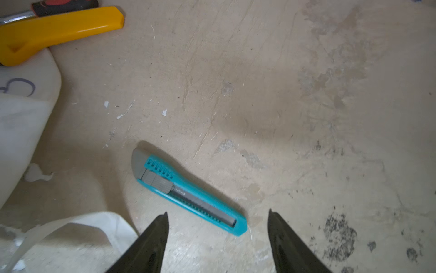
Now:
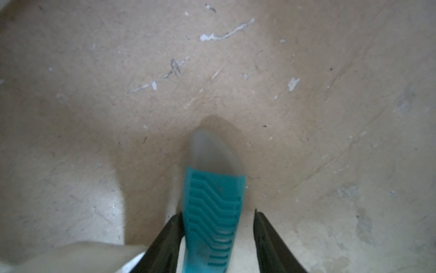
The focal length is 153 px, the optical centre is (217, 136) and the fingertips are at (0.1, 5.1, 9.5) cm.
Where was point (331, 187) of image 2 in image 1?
[214, 147]
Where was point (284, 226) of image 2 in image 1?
[200, 181]
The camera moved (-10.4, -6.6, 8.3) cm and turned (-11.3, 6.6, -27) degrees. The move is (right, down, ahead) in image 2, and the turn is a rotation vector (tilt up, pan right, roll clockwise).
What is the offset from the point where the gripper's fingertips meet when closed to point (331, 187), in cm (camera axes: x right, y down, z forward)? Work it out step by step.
Same point in image 1: (214, 147)
Lens distortion: small
Corrected for the turn = (214, 147) rotated by (11.3, -6.6, 27) degrees = (199, 111)
Disparity in x = 199 - 331 = -132 px
Pixels from centre = 199 - 217 = -18 px
Depth = (focal length × move right - pixels from centre × move ahead) / disparity = (153 × (-10.4) - (-18) × 8.3) / (-132) = (-1591.2 - (-149.4)) / (-132) = -1441.8 / (-132) = 10.9 cm
Right of the camera ≈ 8.2 cm
Down from the camera ≈ 3.4 cm
Offset = (right, down, depth) - fingertips = (8.2, 3.4, 10.9) - (0.1, 5.1, 9.5) = (8.1, -1.7, 1.4) cm
Between the fingers? no
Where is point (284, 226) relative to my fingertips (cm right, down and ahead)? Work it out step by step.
Same point in image 1: (200, 181)
Lens distortion: small
Corrected for the turn = (200, 181) rotated by (11.3, -6.6, 27) degrees = (172, 135)
Disparity in x = 172 - 284 = -112 px
Pixels from centre = 172 - 217 = -45 px
Depth = (focal length × move right - pixels from centre × move ahead) / disparity = (153 × (-10.4) - (-45) × 8.3) / (-112) = (-1591.2 - (-373.5)) / (-112) = -1217.7 / (-112) = 10.9 cm
Right of the camera ≈ 4.8 cm
Down from the camera ≈ 6.0 cm
Offset = (right, down, depth) - fingertips = (4.8, 6.0, 10.9) - (0.1, 5.1, 9.5) = (4.7, 0.9, 1.4) cm
Between the fingers? maybe
